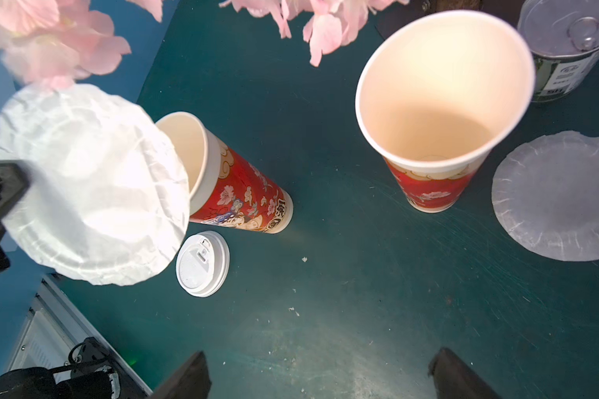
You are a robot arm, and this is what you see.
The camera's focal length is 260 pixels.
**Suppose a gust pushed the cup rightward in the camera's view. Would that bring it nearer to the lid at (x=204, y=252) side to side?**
no

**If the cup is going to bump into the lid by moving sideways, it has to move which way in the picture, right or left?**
left

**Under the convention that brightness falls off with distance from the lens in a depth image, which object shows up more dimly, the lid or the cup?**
the lid

